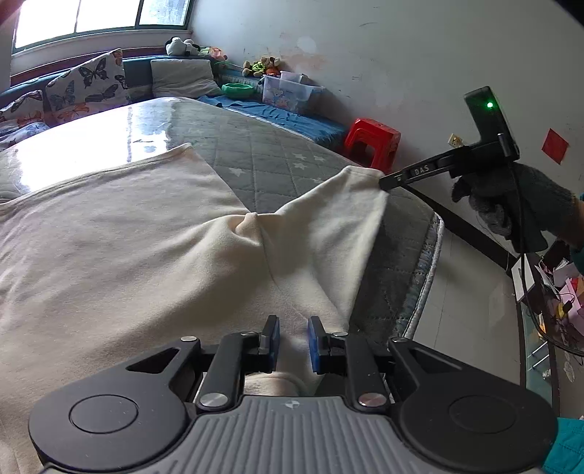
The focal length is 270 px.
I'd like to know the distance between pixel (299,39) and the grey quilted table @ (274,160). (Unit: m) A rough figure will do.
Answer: 2.17 metres
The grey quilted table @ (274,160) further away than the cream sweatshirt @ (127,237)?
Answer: Yes
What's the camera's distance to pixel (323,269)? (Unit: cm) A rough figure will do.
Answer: 23 centimetres
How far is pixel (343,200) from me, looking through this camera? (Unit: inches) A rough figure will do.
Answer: 12 inches
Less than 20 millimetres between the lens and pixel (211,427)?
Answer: No
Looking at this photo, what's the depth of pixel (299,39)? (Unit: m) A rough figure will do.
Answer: 1.74 metres
